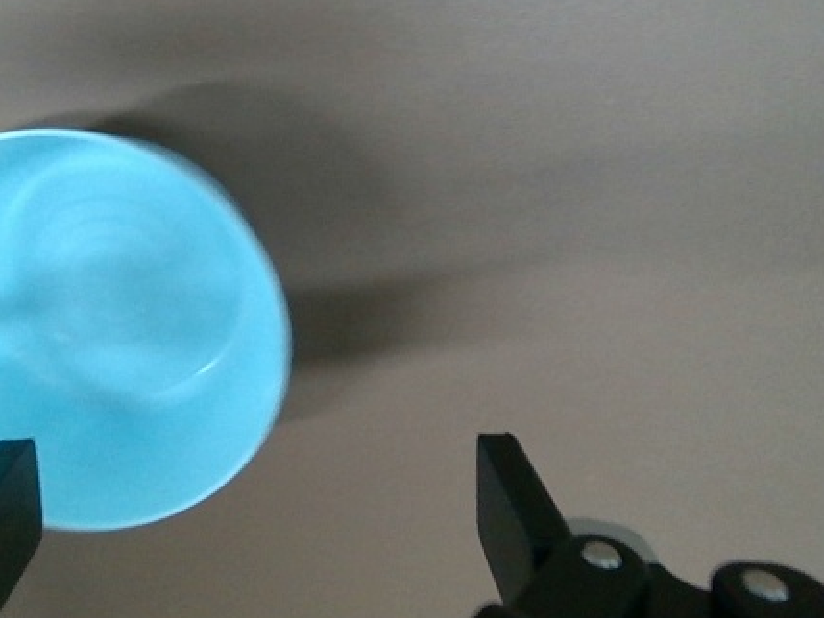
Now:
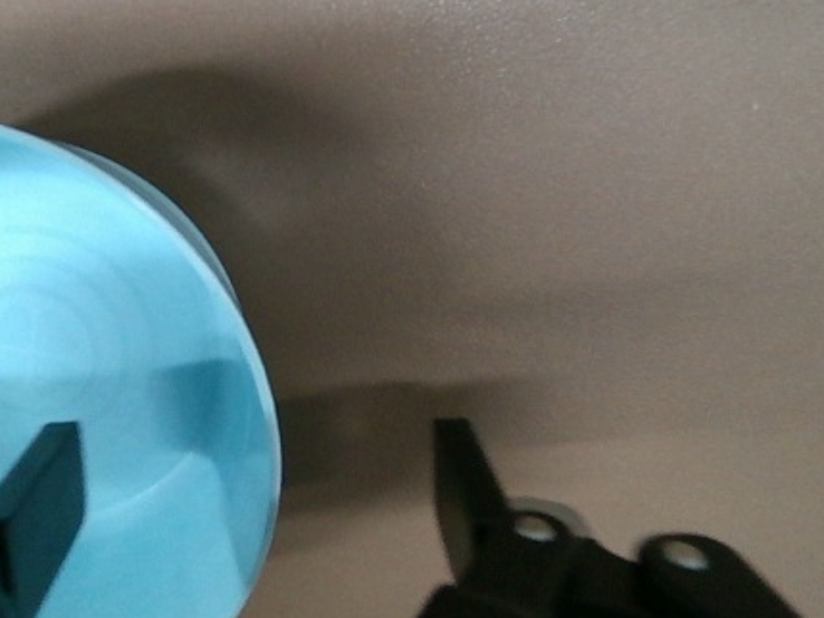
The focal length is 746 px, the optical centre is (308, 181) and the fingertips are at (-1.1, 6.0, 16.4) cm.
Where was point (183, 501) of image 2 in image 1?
[221, 379]
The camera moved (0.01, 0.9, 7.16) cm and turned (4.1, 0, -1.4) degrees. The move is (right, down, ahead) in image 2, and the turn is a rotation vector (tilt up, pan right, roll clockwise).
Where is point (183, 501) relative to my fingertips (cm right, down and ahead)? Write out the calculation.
Match in image 1: (221, 379)
Lens distortion: small
Without the rotation = (221, 379) rotated by (-4.1, 0, 1.4) degrees = (214, 435)
Disparity in y = 435 - 501 = -66 px
Pixels from centre = 435 - 181 = 254 px
Depth = (focal length × move down - pixels from centre × move ahead) / disparity = (746 × 0.9 - 254 × 7.16) / (-66) = (671.4 - 1818.64) / (-66) = -1147.24 / (-66) = 17.4 cm
Right of the camera = (x - centre x) × depth / focal length = (183 - 308) × 17.4 / 746 = -2.9 cm
Down from the camera = (y - centre y) × depth / focal length = (501 - 181) × 17.4 / 746 = 7.5 cm
Offset = (right, down, depth) - fingertips = (-2.9, 7.5, 17.4) - (-1.1, 6.0, 16.4) = (-1.8, 1.5, 1.0) cm
Would the fingertips close on that exact spot? maybe
